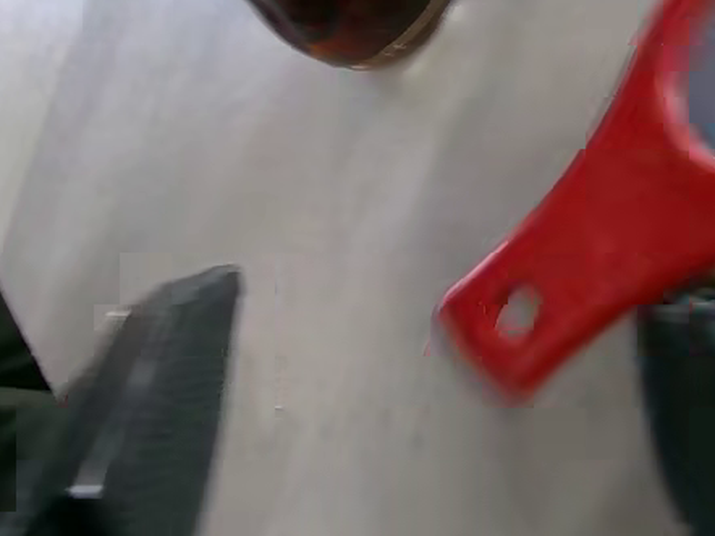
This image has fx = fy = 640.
- deeper object, the surface at [224, 348] vs the surface at [5, 230]: surface at [5, 230]
- depth at the opener at [670, 203] (cm): 9
- est. distance the surface at [5, 230] to the opener at [670, 203] (cm): 33
- the surface at [73, 289] depth (from camera) (cm): 26
- the surface at [657, 227] range from camera (cm): 9
- measured depth of the surface at [313, 413] (cm): 15
- the surface at [664, 47] distance to camera (cm): 10
